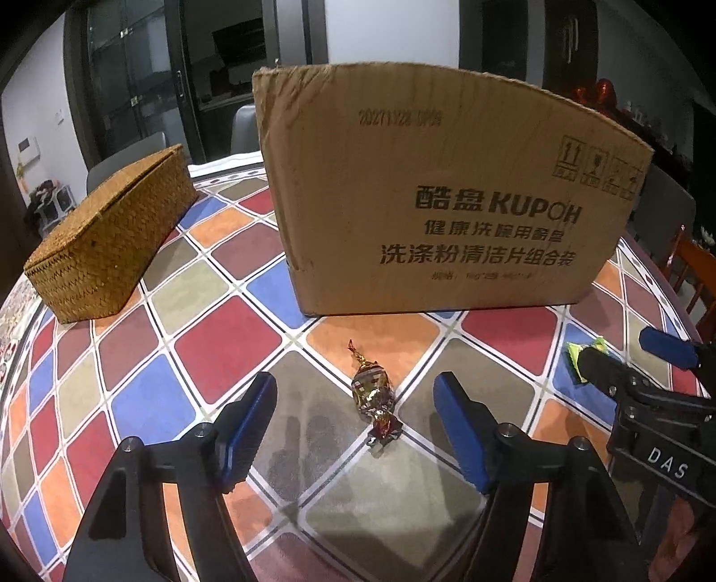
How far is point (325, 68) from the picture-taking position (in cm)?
7.2

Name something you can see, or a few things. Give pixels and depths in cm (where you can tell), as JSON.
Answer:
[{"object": "closed wicker box", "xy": [108, 242]}, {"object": "table", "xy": [215, 345], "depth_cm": 17.4}, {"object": "gold candy", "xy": [372, 394], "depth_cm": 13.1}]

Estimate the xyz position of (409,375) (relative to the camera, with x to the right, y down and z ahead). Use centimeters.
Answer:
(3.2, 4.1, 15.5)

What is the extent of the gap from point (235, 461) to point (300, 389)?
0.09 m

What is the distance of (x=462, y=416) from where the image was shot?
8.2 centimetres

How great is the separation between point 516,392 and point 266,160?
18.2 cm

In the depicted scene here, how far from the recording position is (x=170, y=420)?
0.14m

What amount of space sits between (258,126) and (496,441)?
0.14 m

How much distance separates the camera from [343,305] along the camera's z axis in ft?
0.57

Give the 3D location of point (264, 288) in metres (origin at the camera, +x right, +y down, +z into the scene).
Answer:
(-0.071, -0.013, 0.209)

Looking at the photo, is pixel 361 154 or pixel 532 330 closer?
pixel 361 154

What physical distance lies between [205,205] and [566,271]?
0.42 metres

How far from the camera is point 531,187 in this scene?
0.11 m

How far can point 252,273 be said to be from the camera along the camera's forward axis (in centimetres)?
22.2

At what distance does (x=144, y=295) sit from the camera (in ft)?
0.70

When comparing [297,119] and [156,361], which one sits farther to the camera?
[156,361]

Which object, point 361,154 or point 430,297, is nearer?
point 361,154

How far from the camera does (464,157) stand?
98 millimetres
